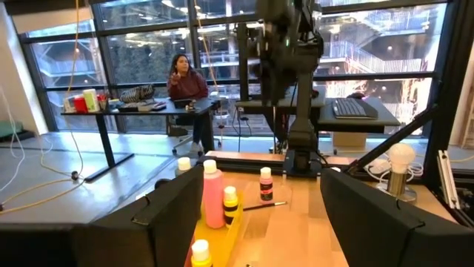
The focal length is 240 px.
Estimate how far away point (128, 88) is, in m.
3.893
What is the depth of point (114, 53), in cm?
376.8
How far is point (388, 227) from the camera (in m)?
0.064
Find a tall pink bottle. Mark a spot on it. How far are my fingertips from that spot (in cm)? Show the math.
Where the fingertips would meet: at (261, 177), depth ≈ 11.0 cm
Tall pink bottle: at (212, 195), depth ≈ 54.7 cm
Ahead = object depth − fingertip depth = 54.7 − 11.0 = 43.7 cm
Right of the fingertips ≈ -7.0 cm
Down from the fingertips ≈ 11.6 cm
Straight-line distance = √(ahead² + right² + down²) = √(43.7² + (-7.0)² + 11.6²) = 45.8 cm
